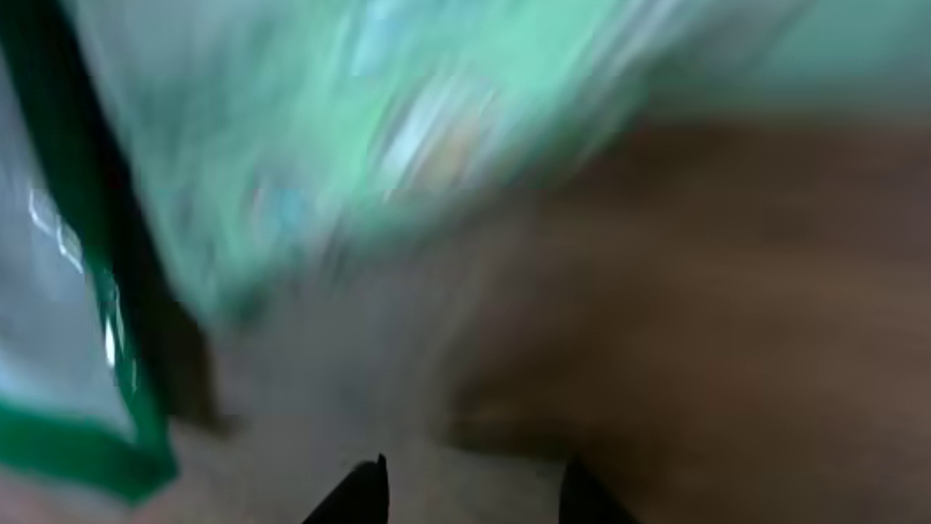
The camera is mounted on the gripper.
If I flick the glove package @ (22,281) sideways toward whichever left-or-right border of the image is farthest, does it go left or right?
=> Right.
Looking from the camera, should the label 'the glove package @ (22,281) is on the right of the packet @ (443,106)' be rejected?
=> Yes.
